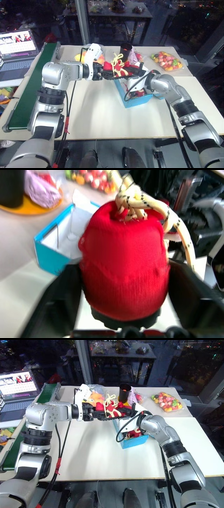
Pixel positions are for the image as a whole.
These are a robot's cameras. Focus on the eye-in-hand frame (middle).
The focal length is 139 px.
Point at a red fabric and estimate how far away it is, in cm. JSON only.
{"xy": [124, 268], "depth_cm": 6.9}
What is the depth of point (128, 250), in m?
0.068
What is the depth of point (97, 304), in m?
0.080
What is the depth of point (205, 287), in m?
0.067
